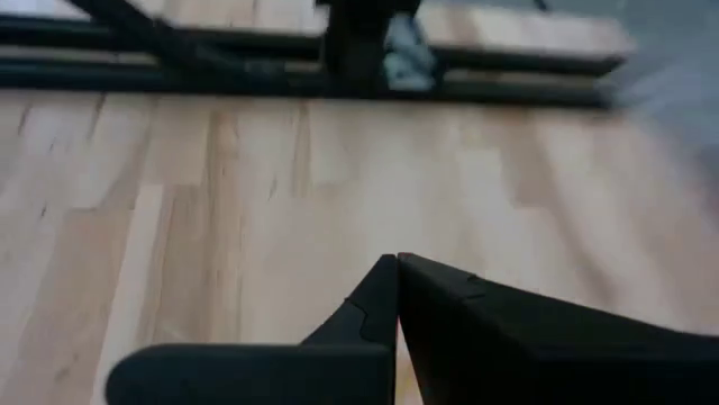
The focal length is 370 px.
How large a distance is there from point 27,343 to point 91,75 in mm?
214

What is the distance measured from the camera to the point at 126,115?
307mm

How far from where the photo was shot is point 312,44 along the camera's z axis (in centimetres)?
35.8

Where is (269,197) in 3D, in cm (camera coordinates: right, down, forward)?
(-7.2, -0.5, 28.7)

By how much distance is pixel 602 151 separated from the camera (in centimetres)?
37.4

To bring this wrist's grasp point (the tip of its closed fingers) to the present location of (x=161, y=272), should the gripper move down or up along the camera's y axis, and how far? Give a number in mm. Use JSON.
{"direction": "down", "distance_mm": 28}

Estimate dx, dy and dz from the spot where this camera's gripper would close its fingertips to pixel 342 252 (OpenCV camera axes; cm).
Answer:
(-2.4, 1.8, 16.2)

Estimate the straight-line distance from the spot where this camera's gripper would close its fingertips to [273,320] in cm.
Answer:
15.8

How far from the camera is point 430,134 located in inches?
13.74

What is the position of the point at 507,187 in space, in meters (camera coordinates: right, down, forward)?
(0.132, -0.015, 0.329)

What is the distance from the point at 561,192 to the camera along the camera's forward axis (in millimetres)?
335

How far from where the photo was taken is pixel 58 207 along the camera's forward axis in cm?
25.6

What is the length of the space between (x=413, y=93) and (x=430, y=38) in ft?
0.370

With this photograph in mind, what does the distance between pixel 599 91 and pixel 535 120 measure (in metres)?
0.096

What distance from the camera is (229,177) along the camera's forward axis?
0.953 ft

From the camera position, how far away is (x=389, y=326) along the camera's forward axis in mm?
66

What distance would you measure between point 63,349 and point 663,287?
17.09 inches

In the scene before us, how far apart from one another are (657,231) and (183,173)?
1.364 feet

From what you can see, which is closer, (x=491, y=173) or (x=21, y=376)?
(x=21, y=376)

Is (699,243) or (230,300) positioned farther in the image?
(699,243)

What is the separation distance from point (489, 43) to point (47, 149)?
0.457 m

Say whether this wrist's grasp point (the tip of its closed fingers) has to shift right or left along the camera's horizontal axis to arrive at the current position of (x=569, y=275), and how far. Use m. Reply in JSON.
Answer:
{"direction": "right", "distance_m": 0.157}

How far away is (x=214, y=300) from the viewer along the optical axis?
239mm

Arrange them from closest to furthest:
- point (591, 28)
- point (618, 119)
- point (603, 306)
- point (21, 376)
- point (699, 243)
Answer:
point (21, 376), point (603, 306), point (699, 243), point (618, 119), point (591, 28)

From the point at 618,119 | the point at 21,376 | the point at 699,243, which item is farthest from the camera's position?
the point at 618,119

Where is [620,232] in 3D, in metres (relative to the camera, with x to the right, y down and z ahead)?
(0.232, 0.025, 0.321)

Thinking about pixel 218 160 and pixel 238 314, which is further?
pixel 218 160
